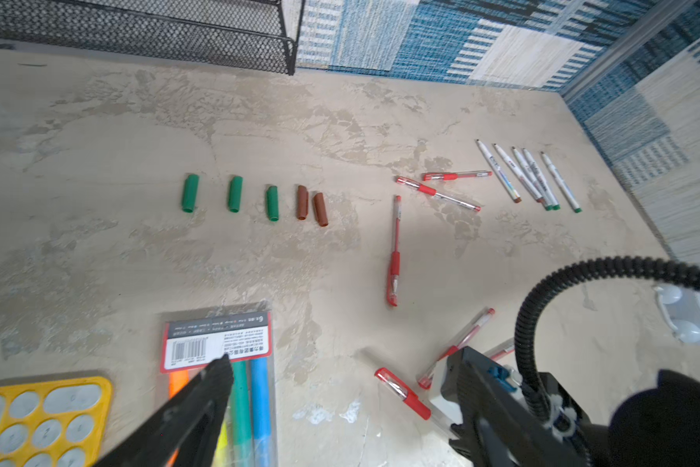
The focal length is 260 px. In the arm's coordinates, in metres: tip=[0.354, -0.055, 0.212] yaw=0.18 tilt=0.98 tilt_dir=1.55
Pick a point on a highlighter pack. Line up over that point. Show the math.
Highlighter pack: pixel (248, 388)
Spot straight below the gripper: (292, 374)
Offset right in the image ≈ -0.040 m
Offset up in the image ≈ -0.011 m
Image right, in the arm's axes = (cos(yaw), sin(yaw)) = (cos(0.18), sin(0.18)) = (0.984, 0.179)
Image up, in the arm's axes = (-sin(yaw), cos(yaw)) = (-0.179, 0.984)
Move = offset right * image right + offset up * image up = -0.040 * (0.984, 0.179) + (-0.011) * (-0.179, 0.984) = (-0.037, -0.018) m
Goal = tip + move = (0.354, -0.055) + (-0.037, -0.018) = (0.317, -0.073) m
Distance to move = sqrt((-0.037)^2 + (-0.018)^2) = 0.041 m
Lined up already (within 0.02 m)? 0.041 >= 0.02, so no
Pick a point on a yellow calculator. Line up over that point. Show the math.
Yellow calculator: pixel (46, 416)
Spot straight below the gripper: (292, 374)
Offset right in the image ≈ -0.181 m
Offset up in the image ≈ -0.026 m
Image right, in the arm's axes = (cos(yaw), sin(yaw)) = (cos(0.18), sin(0.18)) = (0.984, 0.179)
Image up, in the arm's axes = (-sin(yaw), cos(yaw)) = (-0.179, 0.984)
Move = offset right * image right + offset up * image up = -0.181 * (0.984, 0.179) + (-0.026) * (-0.179, 0.984) = (-0.173, -0.058) m
Goal = tip + move = (0.354, -0.055) + (-0.173, -0.058) = (0.181, -0.113) m
Distance to move = sqrt((-0.173)^2 + (-0.058)^2) = 0.182 m
Lined up already (within 0.02 m)? 0.182 >= 0.02, so no
